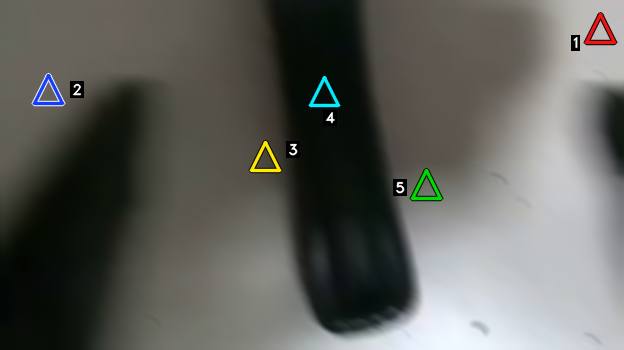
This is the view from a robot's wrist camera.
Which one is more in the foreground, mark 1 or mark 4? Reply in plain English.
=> Looking at mark 1 and mark 4, the camera sits closer to mark 4.
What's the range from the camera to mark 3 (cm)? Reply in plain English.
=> Mark 3 has a depth from the camera of 14.8 cm.
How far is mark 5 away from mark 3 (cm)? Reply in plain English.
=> distance from mark 5 to mark 3 is roughly 3.5 cm
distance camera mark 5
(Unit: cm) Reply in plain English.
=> Mark 5 is at a depth of 15.5 cm.
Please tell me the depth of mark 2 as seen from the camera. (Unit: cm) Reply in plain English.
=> The depth of mark 2 is 13.9 cm.
